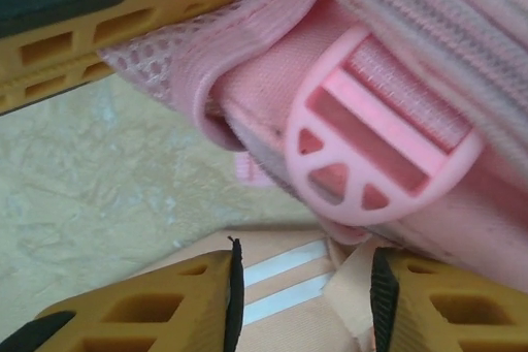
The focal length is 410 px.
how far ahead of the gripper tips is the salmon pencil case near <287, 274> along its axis Around 6.6 centimeters.
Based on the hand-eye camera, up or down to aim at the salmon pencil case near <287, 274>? Down.
